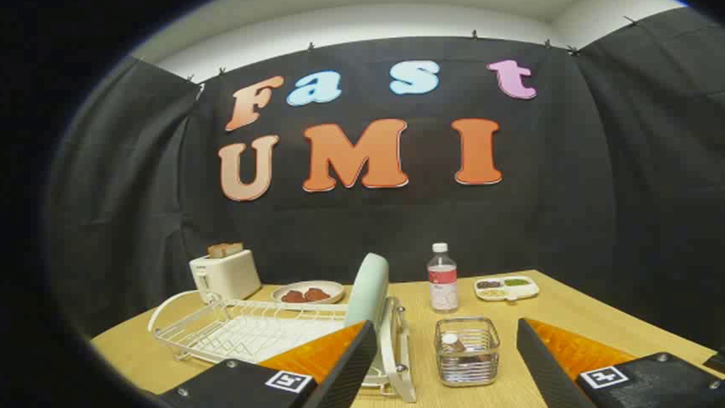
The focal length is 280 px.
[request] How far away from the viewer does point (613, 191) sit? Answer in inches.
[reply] 26 in
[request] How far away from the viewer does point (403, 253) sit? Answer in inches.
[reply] 34 in
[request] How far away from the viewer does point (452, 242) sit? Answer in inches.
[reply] 32 in
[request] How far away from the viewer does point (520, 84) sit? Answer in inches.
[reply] 31 in
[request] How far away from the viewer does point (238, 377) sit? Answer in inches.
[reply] 3 in
